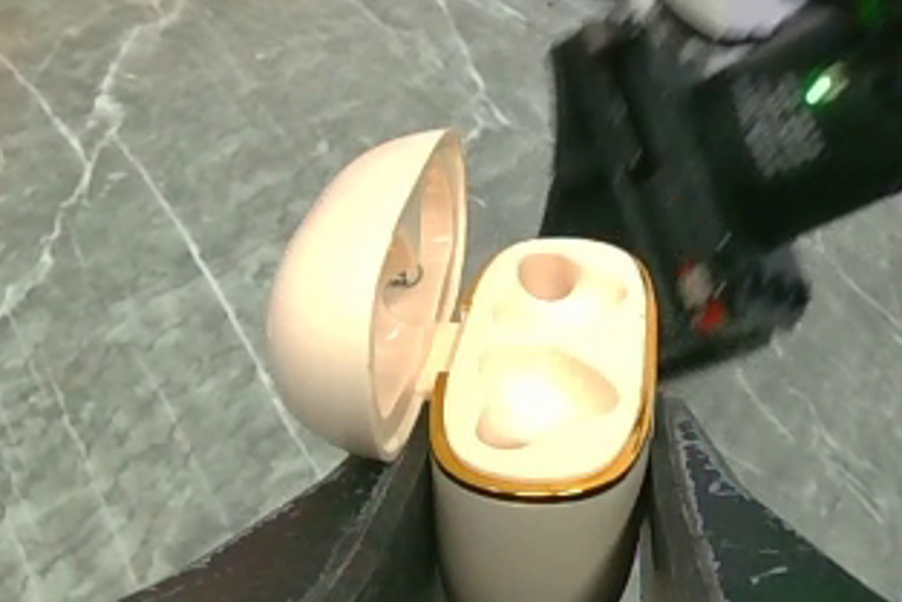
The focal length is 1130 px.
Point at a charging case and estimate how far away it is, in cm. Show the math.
Location: (531, 375)
Opposite edges: (337, 178), (636, 548)
Size in the image = sqrt((636 - 337)**2 + (548 - 178)**2) = 476 px
Real size ~ 5.0 cm
Depth = focal length * real size / size in the image = 1130 * 5.0 / 476 = 11.9 cm
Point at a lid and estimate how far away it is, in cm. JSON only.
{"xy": [364, 289], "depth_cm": 10.6}
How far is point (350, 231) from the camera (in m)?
0.112
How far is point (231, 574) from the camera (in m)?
0.086
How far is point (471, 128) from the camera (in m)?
0.644
